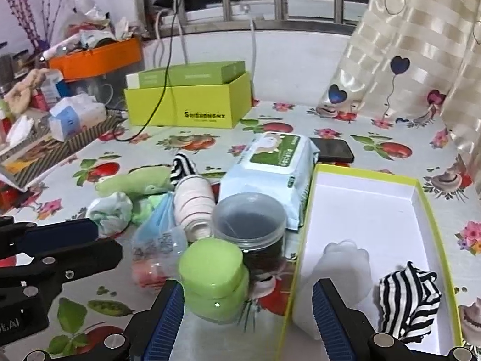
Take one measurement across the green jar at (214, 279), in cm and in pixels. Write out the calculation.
Real span ≈ 7.4 cm
Opposite edges: (206, 238), (223, 322)
Span in pixels = √((223 - 206)² + (322 - 238)²) = 86 px
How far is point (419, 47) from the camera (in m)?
0.41
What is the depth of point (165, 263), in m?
0.25
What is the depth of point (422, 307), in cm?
19.2
